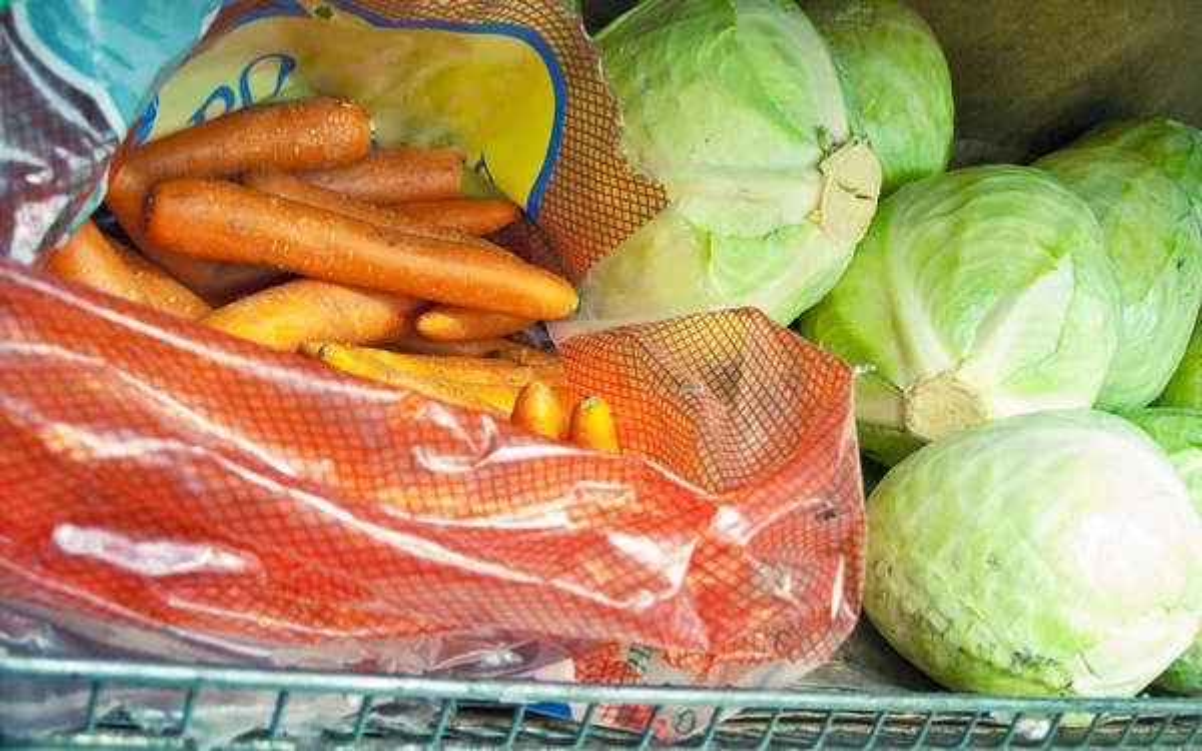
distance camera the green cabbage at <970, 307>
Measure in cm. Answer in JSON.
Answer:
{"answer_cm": 94.0}
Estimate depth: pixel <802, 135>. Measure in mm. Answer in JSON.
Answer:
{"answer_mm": 916}
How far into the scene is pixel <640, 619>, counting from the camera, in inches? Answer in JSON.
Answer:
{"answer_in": 27.1}
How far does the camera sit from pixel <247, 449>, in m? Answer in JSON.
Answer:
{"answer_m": 0.669}
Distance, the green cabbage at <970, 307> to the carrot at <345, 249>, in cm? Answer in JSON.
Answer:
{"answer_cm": 33.0}
